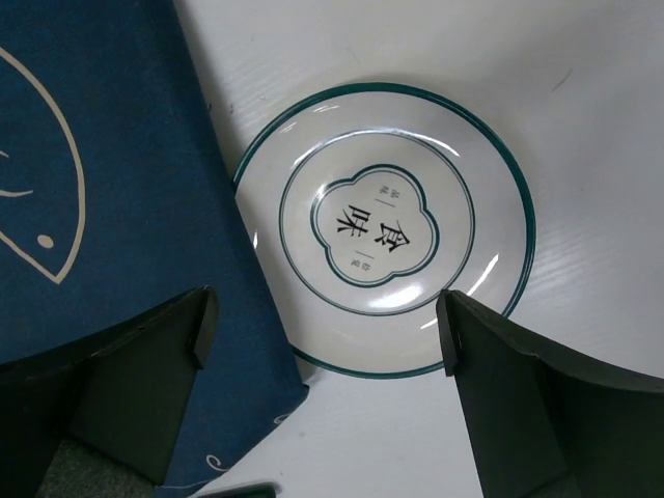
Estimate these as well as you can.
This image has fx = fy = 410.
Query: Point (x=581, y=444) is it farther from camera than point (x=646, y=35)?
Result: nope
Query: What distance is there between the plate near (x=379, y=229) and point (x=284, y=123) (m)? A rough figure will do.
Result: ~0.08 m
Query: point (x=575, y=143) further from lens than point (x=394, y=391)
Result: nope
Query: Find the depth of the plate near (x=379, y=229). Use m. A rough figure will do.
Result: ~0.25 m
